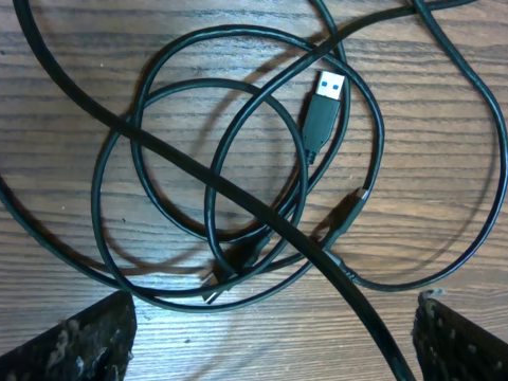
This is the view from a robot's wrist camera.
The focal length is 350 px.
range to the black USB plug at (324,106) from gripper tips: 11 cm
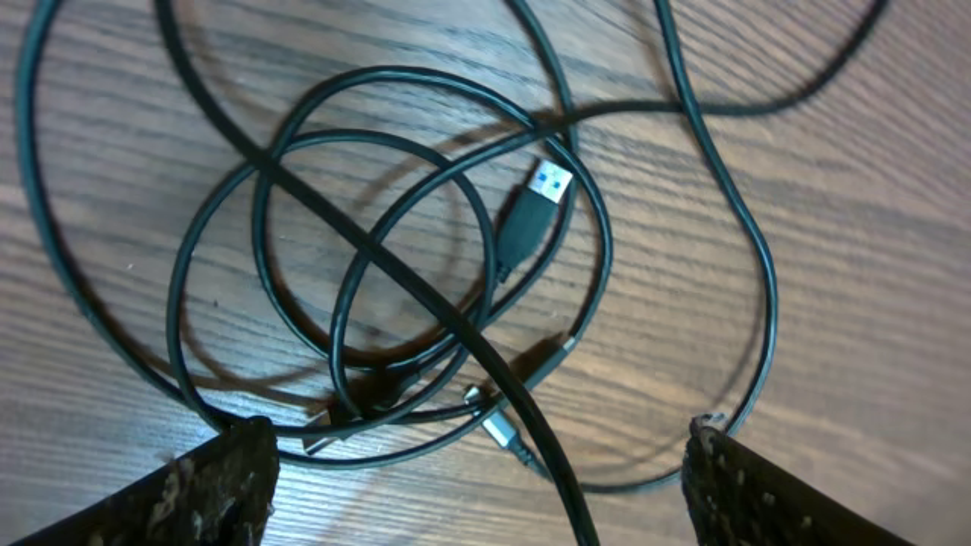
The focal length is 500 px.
range to the black USB plug at (531,214) from gripper tips: 10 cm
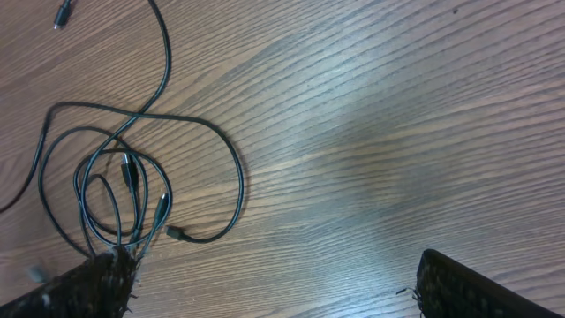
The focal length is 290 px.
range to the black USB plug at (62,18) from gripper tips: 40 cm
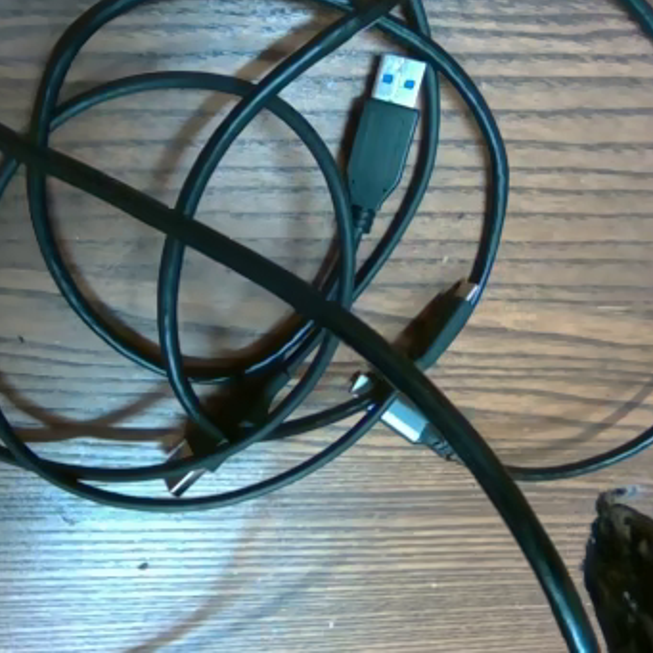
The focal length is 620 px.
range to the black USB plug at (391,108) from gripper tips: 12 cm
